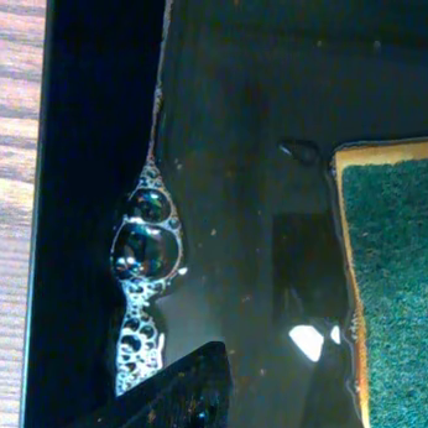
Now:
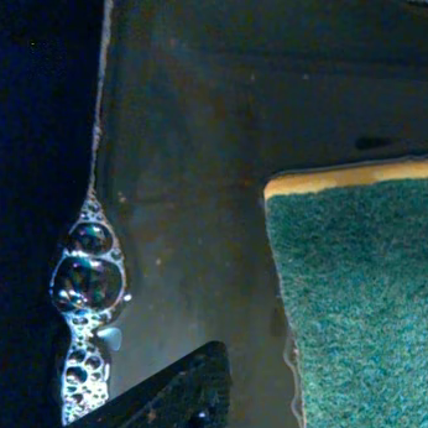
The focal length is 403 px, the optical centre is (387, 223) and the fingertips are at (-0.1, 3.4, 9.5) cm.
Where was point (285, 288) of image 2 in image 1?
[357, 263]
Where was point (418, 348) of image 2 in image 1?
out of view
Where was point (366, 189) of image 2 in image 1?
out of view
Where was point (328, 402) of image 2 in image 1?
[393, 380]
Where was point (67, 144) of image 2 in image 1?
[130, 109]
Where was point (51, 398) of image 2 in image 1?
[105, 366]
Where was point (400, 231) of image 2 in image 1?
out of view
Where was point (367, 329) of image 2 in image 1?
out of view
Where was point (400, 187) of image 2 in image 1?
out of view
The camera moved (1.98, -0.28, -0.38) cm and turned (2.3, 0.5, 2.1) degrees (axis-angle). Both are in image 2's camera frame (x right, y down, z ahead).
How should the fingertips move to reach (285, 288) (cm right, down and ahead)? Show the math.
Same point in image 1: (357, 263)
Lens distortion: small
Without the rotation = (357, 263) rotated by (-2.3, -0.5, -2.1) degrees = (355, 281)
Parallax in x = 355 − 285 = 70 px
Pixels from centre = 355 − 387 = -32 px
Depth = (focal length × move right − pixels from centre × move ahead) / parallax = (403 × 1.98 − (-32) × (-0.38)) / 70 = (797.94 − 12.16) / 70 = 785.78 / 70 = 11.2 cm
Right of the camera = (x − centre x) × depth / focal length = (285 − 387) × 11.2 / 403 = -2.8 cm
Down from the camera = (y − centre y) × depth / focal length = (288 − 223) × 11.2 / 403 = 1.8 cm
From the fingertips = (right, down, depth) − fingertips = (-2.8, 1.8, 11.2) − (-0.1, 3.4, 9.5) = (-2.7, -1.6, 1.7) cm
Is that point where the fingertips would close? no
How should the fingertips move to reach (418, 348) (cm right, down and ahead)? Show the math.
Same point in image 1: out of view, so can't triangulate
Depth by eye ≈ 11.8 cm
Right of the camera = (x − centre x) × depth / focal length = (418 − 387) × 11.8 / 403 = 0.9 cm
Down from the camera = (y − centre y) × depth / focal length = (348 − 223) × 11.8 / 403 = 3.7 cm
From the fingertips = (right, down, depth) − fingertips = (0.9, 3.7, 11.8) − (-0.1, 3.4, 9.5) = (1.0, 0.3, 2.3) cm
Is that point where the fingertips would close? no
